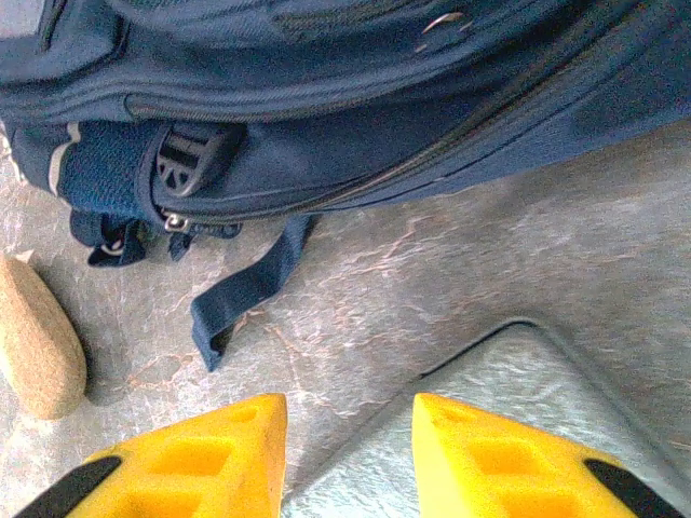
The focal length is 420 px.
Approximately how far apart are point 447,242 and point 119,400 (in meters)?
0.263

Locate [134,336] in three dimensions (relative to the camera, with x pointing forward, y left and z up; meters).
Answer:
(0.286, 0.147, -0.055)

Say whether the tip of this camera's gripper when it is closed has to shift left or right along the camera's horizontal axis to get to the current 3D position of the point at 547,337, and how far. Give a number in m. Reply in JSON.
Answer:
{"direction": "right", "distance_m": 0.056}

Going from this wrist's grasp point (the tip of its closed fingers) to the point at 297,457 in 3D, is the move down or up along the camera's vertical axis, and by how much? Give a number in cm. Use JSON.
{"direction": "down", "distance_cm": 6.3}

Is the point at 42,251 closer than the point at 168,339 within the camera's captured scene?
No

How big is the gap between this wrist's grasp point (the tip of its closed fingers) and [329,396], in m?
0.106

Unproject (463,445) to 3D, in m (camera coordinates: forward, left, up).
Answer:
(0.068, -0.019, -0.031)

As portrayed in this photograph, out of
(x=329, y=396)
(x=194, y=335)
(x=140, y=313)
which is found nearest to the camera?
(x=329, y=396)

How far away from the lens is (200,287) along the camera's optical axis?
0.247 m

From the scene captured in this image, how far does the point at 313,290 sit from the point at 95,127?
12.5 centimetres

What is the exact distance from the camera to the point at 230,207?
0.536 feet

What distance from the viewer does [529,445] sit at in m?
0.069

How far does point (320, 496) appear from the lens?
156mm

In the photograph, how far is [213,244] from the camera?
241 mm

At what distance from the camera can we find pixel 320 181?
5.74 inches

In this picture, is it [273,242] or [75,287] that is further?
[75,287]

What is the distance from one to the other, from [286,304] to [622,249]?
0.471ft

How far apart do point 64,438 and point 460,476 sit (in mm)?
393

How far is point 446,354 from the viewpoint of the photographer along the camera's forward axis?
16.4cm

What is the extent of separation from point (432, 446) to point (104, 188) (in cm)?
18.3

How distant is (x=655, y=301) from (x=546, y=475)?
0.095 m

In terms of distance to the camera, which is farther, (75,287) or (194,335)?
(75,287)

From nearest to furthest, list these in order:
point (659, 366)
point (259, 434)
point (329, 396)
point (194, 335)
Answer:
point (259, 434), point (659, 366), point (329, 396), point (194, 335)

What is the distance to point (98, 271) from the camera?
31.3 centimetres

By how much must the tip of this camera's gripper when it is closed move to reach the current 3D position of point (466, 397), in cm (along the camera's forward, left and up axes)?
(3.4, -3.5, -0.8)

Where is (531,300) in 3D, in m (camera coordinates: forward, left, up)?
(0.148, -0.064, -0.016)

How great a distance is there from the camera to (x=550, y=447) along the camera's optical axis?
6.7 centimetres
